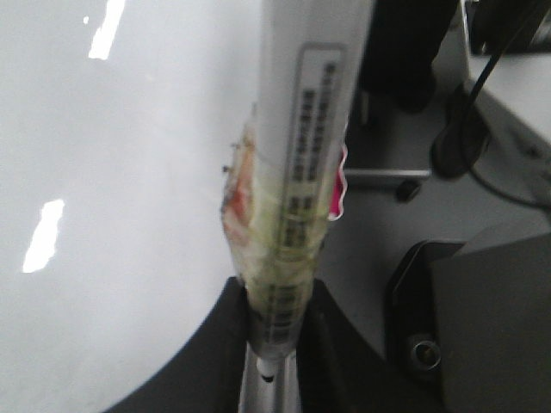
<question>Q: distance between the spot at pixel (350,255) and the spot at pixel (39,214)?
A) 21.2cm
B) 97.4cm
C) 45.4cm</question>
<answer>B)</answer>
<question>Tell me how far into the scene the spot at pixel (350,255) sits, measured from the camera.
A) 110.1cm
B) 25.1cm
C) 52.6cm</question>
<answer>A)</answer>
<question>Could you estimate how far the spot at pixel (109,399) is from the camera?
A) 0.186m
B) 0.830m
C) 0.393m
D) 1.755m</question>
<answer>A)</answer>
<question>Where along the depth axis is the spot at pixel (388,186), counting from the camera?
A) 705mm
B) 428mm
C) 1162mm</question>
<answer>C)</answer>
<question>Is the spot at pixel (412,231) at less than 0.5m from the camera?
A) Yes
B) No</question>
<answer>B)</answer>
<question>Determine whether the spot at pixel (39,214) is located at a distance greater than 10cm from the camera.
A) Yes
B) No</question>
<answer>A)</answer>
